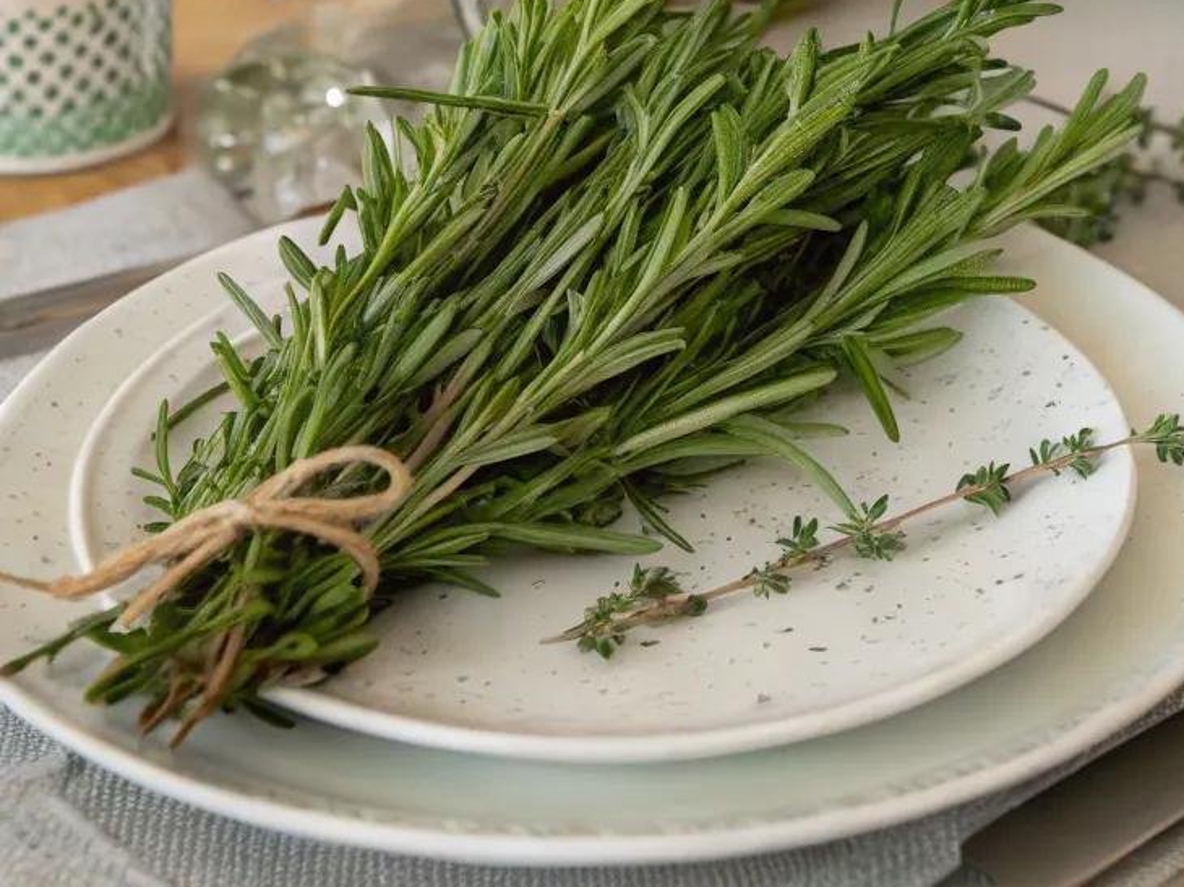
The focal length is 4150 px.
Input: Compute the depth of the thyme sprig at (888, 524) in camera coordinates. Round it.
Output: 85 cm
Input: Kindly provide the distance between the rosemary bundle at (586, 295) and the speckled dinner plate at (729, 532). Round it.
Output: 6 cm
